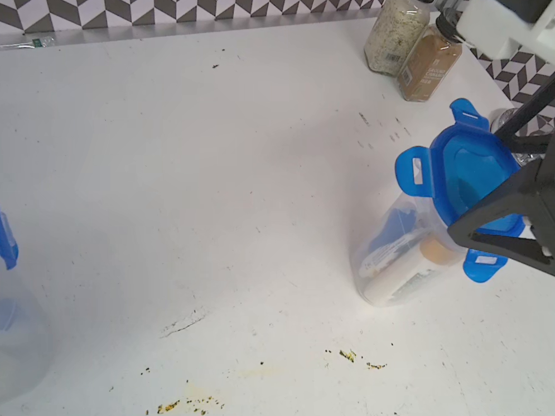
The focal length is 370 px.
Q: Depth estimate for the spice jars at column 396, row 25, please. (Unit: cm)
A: Estimated at 47.7 cm.
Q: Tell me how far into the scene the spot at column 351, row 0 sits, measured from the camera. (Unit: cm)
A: Around 59.5 cm.
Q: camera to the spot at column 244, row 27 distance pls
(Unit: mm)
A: The spot at column 244, row 27 sits about 512 mm away.
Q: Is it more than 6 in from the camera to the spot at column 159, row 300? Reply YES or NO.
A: YES.
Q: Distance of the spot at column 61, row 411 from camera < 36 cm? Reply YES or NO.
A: YES.
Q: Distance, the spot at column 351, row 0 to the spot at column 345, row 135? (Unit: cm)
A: Roughly 26.5 cm in a straight line.
